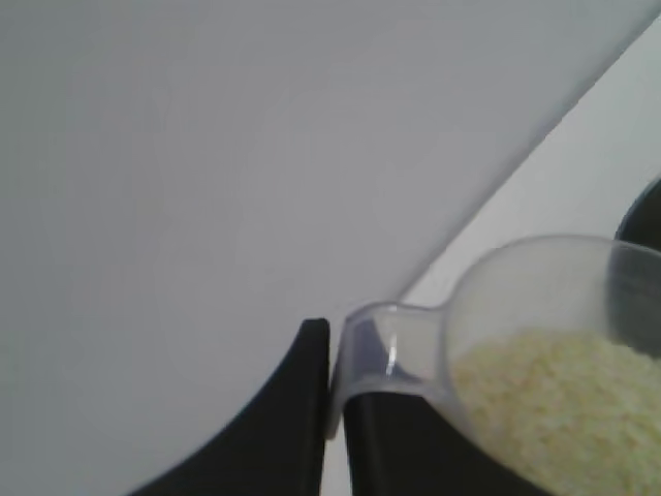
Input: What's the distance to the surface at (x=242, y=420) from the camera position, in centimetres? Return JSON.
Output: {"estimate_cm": 7.8}
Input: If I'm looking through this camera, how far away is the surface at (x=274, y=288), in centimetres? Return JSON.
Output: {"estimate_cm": 41.1}
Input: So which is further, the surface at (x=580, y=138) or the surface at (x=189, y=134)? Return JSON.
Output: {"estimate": "surface at (x=580, y=138)"}
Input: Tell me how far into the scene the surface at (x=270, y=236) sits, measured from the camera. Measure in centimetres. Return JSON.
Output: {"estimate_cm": 41.7}
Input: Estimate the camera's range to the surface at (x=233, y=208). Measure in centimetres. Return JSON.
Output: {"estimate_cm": 41.7}
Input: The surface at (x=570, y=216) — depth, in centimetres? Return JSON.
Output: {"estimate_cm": 44.9}
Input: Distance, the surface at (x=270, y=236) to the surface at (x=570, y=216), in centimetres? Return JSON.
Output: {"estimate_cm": 25.0}
